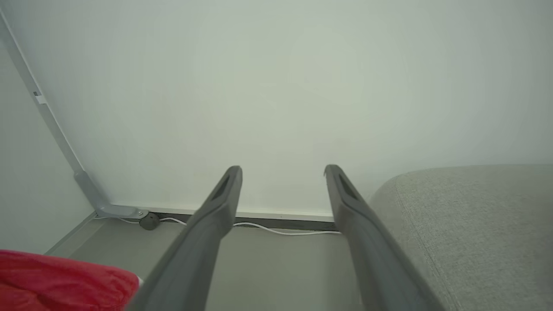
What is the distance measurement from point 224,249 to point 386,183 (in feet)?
1.448

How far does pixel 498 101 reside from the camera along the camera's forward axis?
0.380 meters

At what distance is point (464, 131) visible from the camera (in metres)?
0.418

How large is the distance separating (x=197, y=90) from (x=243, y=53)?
0.442ft

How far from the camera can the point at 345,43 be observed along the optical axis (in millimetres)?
381

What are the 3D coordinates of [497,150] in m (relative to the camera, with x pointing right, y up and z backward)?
(0.455, 0.006, -0.422)

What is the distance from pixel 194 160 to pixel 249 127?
18.8 centimetres

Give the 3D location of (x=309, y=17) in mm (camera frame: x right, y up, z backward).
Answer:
(60, 238, -370)

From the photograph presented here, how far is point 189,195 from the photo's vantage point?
63.1 centimetres

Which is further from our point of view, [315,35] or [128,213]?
[128,213]

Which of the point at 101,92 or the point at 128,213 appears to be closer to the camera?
the point at 101,92

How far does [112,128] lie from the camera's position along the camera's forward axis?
55.4cm

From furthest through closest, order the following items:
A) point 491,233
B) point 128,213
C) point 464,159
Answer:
point 128,213 → point 464,159 → point 491,233

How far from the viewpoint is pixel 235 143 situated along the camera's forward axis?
0.521 metres

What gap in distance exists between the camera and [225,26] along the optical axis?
1.310 ft

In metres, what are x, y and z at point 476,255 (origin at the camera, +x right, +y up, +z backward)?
(0.179, -0.090, -0.183)

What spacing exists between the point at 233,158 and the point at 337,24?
364 mm

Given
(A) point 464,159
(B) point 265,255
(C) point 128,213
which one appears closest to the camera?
(A) point 464,159

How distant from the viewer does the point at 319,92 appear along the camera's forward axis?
431 mm

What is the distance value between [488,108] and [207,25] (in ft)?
1.829

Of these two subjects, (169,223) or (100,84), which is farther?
(169,223)

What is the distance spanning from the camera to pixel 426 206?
0.826ft

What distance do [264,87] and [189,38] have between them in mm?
174
